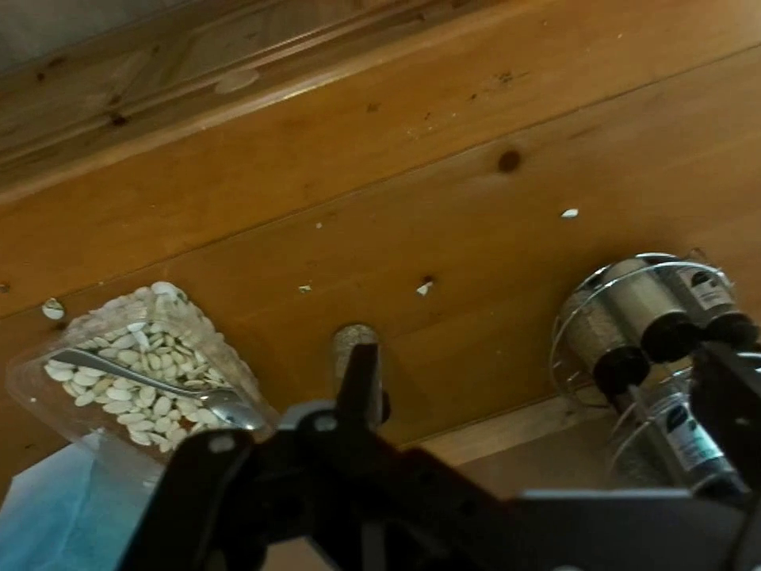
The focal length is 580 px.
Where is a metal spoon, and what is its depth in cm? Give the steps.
Location: (220, 399)
Edges: (70, 348), (263, 418)
Apparent size = sqrt((263 - 70)^2 + (418 - 348)^2) = 205 px
Actual size: about 15.5 cm
Depth = focal length * actual size / apparent size = 580 * 15.5 / 205 = 43.9 cm
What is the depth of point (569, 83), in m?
0.419
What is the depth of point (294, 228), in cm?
45.4
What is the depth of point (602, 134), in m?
0.449
